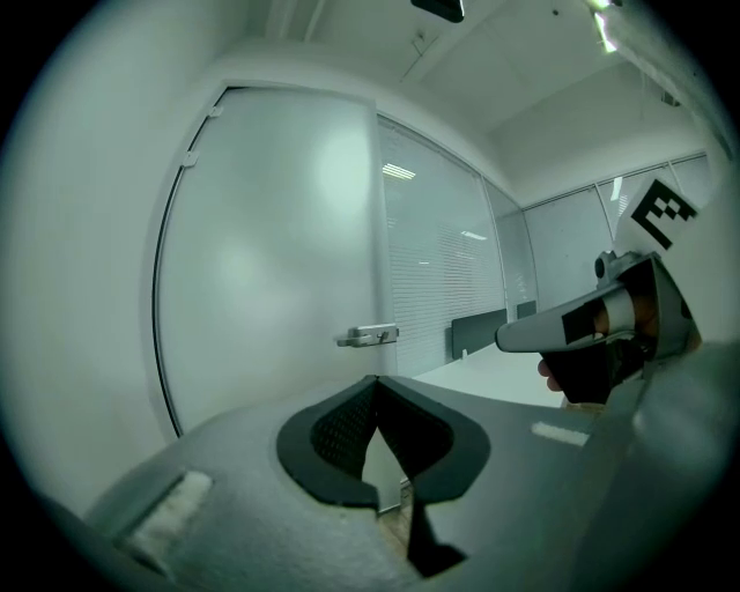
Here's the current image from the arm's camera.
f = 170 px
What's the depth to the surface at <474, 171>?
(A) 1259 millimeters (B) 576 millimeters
A
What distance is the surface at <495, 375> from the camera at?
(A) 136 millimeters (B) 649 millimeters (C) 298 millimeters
B
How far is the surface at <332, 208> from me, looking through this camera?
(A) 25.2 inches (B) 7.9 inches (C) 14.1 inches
A
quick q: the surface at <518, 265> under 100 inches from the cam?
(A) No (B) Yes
B
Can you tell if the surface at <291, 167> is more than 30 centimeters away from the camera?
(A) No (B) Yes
B
